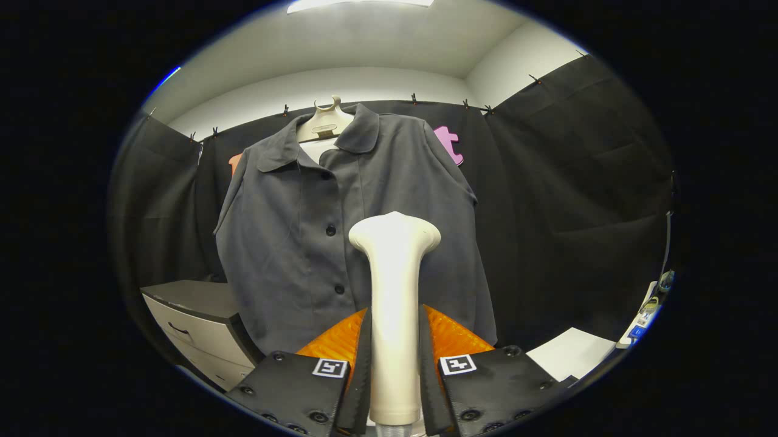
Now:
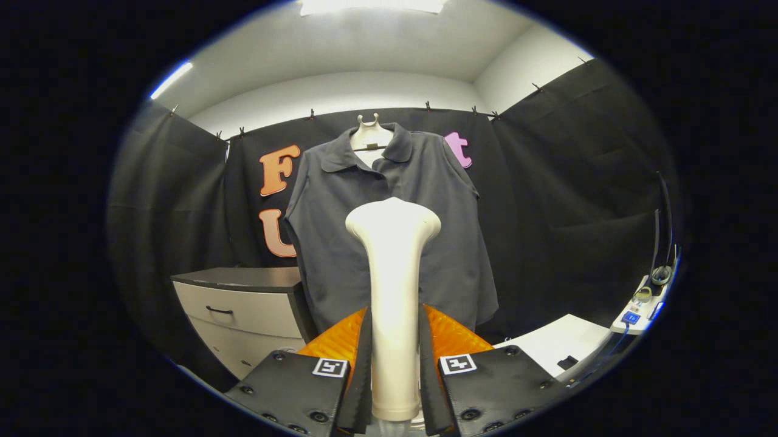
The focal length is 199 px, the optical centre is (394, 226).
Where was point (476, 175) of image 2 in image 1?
[470, 175]
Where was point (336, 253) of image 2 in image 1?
[270, 286]
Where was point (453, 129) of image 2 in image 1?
[442, 123]
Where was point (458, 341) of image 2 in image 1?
on the gripper
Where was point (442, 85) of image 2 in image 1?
[431, 81]
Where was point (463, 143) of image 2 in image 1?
[453, 138]
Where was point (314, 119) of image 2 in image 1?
[288, 115]
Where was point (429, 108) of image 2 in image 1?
[415, 101]
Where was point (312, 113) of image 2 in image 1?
[286, 109]
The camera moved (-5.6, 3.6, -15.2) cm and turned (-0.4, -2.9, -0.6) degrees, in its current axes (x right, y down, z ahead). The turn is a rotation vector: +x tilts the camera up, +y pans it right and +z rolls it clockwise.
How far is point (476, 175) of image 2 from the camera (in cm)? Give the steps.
Match in image 1: (470, 175)
Lens distortion: too large to triangulate
Depth by eye ≈ 115.7 cm
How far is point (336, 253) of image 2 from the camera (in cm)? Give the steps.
Match in image 1: (270, 286)
Lens distortion: too large to triangulate
Depth by eye ≈ 42.0 cm
